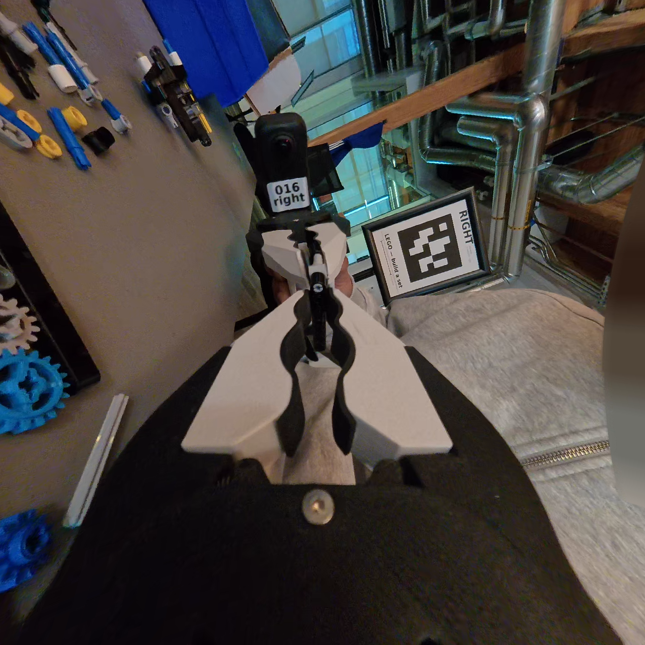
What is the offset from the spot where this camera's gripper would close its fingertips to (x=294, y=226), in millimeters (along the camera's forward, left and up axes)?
(92, 25, 72)

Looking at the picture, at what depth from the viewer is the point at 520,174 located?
222.8 cm

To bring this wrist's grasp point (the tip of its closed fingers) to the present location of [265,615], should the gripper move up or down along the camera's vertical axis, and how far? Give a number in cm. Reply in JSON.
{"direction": "down", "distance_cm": 5.6}

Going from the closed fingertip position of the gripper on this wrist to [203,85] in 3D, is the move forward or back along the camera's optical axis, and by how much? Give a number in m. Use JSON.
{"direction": "forward", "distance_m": 0.187}

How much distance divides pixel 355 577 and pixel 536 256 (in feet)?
12.344

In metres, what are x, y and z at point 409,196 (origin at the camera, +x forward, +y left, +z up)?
(4.994, -1.597, 2.334)

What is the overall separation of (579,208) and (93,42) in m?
3.278

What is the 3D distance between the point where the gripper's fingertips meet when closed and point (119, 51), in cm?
24.4

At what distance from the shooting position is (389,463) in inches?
2.39

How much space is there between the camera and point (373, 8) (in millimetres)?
4205

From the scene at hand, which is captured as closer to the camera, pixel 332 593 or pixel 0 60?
pixel 332 593

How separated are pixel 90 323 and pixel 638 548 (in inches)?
11.94

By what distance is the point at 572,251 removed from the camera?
113.24 inches

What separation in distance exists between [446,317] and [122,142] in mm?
347

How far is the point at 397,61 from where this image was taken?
420.1 cm

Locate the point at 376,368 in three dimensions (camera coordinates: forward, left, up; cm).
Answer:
(8.6, -1.7, -1.5)

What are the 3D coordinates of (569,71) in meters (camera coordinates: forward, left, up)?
(2.282, -2.084, 2.121)

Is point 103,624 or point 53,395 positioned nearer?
point 103,624

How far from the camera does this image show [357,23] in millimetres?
4426

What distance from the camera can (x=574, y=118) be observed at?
2.517 metres

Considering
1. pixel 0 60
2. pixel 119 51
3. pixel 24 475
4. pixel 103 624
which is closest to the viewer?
pixel 103 624

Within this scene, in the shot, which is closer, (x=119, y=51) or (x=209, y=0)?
(x=119, y=51)

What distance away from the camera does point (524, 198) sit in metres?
2.324

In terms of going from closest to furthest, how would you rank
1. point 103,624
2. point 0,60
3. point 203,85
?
point 103,624
point 0,60
point 203,85

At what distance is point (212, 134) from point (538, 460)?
1.639 ft

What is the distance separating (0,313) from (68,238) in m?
0.049

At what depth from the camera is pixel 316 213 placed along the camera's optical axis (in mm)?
263
